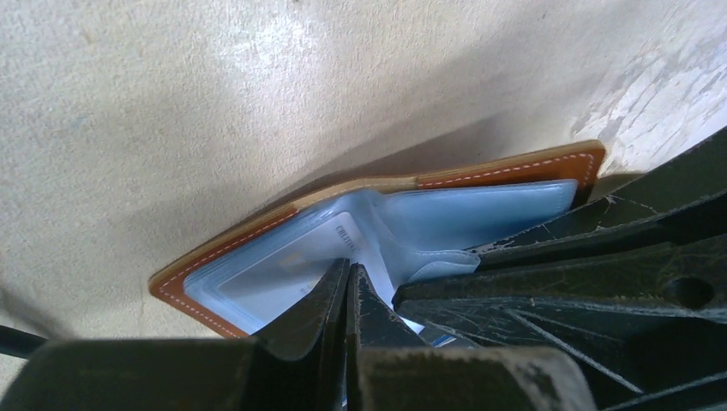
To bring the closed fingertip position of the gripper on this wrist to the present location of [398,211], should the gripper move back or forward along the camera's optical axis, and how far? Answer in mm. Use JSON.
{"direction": "back", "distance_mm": 26}

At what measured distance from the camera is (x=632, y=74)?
21.2 centimetres

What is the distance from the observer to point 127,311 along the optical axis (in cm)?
12.7

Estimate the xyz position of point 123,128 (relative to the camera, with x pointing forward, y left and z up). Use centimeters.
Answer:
(9.2, 6.2, 2.0)

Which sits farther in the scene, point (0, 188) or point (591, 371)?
point (591, 371)

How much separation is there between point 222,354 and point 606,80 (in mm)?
238

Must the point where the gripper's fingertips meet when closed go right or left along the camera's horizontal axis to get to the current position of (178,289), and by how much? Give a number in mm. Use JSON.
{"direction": "left", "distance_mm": 59}

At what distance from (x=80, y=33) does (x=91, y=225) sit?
2.04 inches

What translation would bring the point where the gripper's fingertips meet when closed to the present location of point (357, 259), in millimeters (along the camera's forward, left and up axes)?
(4, -3, 3)

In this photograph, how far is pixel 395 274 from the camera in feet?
0.428

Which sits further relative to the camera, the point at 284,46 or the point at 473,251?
the point at 473,251

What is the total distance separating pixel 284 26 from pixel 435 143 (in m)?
0.082

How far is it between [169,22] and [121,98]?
0.022m

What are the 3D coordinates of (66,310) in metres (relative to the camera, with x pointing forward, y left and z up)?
(0.114, 0.095, -0.032)

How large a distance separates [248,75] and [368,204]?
5.9cm

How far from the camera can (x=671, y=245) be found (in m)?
0.095

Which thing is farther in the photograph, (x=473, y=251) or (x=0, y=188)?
(x=473, y=251)

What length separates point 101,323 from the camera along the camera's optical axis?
0.124 metres

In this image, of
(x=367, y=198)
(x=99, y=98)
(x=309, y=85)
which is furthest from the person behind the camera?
(x=367, y=198)

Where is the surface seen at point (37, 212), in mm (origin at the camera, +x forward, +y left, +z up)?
(93, 85, -1)

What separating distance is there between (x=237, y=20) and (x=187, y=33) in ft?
0.040

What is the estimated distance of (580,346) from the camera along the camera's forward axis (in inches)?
4.31

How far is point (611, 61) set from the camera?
19.2cm

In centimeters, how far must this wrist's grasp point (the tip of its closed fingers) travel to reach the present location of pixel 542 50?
12.4

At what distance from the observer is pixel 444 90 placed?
14.2 centimetres

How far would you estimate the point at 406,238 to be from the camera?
12.6 cm

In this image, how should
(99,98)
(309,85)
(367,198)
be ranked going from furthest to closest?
(367,198)
(309,85)
(99,98)
